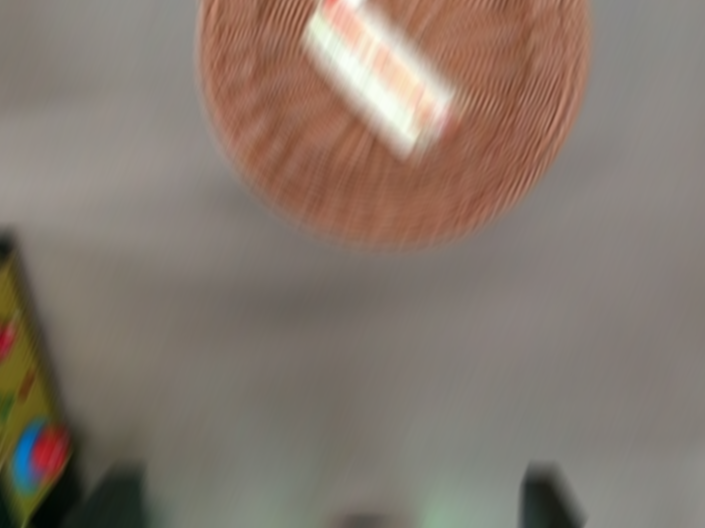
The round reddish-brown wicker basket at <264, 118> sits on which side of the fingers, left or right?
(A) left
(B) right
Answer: A
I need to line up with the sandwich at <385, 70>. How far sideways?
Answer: 14 millimeters right
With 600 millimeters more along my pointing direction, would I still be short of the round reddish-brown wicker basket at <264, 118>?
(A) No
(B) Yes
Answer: A
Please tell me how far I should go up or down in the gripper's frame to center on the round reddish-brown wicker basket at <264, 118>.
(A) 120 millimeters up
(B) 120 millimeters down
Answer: A
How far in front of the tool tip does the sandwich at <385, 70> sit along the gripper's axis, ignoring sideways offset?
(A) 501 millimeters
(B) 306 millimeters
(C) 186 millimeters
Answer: B
